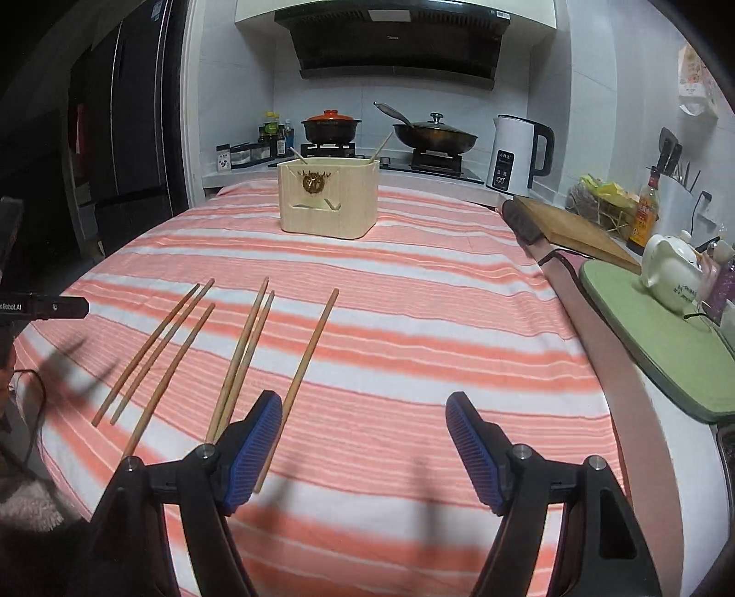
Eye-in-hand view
what is distance of the spot at pixel (378, 354) to the camera
No need to be exact. Write numbers in words.
Answer: Ten inches
depth from camera for the spot at pixel (568, 269)
No need to be exact. Write numbers in words.
Answer: Eleven inches
Estimate the camera's range to the spot at pixel (319, 524). No need to be exact. Write numbers in words.
Answer: Five inches
What distance separates the spot at pixel (254, 390) from the camera? No need to be exact. Write numbers in words.
Answer: Eight inches
How far is the spot at pixel (256, 160) from me, looking through this camera? No need to be exact. Write numbers in words.
Answer: Forty inches
quick check: the spot at pixel (347, 171) or the spot at pixel (406, 447) closer to cam?
Answer: The spot at pixel (406, 447)
The spot at pixel (347, 171) from the spot at pixel (378, 354), distance? No need to be exact. Write numbers in words.
Answer: Twelve inches
